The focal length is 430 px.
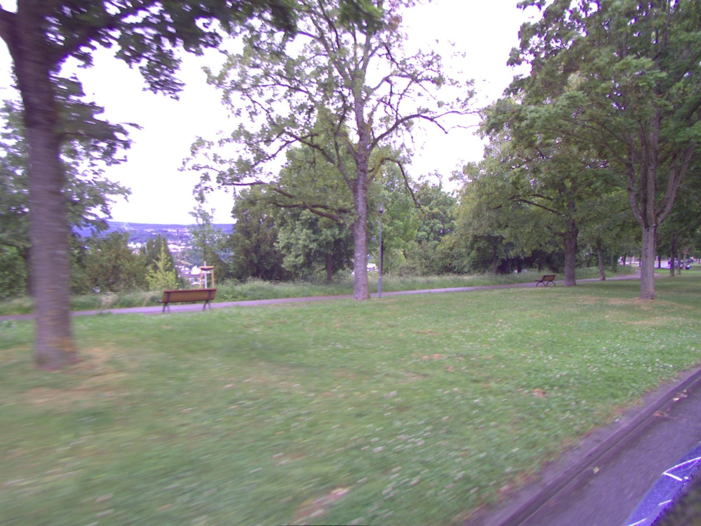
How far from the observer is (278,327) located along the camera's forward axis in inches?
322

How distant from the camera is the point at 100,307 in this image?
15.6 m

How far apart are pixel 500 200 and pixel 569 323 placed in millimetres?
15199

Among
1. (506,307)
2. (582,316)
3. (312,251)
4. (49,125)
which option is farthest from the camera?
(312,251)

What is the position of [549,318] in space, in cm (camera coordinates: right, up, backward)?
(436, -116, -983)

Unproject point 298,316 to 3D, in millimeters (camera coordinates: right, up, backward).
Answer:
(-1154, -1145, -9585)

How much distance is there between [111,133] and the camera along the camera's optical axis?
14.6ft

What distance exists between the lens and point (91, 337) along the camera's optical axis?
259 inches

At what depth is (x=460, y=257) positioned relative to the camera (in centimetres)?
5741

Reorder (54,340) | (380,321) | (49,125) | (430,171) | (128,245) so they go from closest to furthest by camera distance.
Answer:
(49,125), (54,340), (380,321), (430,171), (128,245)

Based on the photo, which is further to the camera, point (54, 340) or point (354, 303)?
point (354, 303)

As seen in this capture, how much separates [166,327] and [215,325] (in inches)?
35.8

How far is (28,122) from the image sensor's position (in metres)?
4.02

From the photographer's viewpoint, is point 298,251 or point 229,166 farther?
point 298,251

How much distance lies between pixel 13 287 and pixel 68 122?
57.4 ft

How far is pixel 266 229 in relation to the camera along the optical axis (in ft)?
112

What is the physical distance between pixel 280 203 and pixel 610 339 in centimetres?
1186

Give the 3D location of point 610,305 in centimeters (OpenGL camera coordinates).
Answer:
(713, -113, -1237)

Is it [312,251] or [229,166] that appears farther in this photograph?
[312,251]

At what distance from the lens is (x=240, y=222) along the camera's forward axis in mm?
31826

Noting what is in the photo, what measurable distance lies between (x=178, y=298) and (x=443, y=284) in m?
18.7

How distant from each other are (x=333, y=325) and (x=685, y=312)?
29.8ft

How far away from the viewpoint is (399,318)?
946 cm
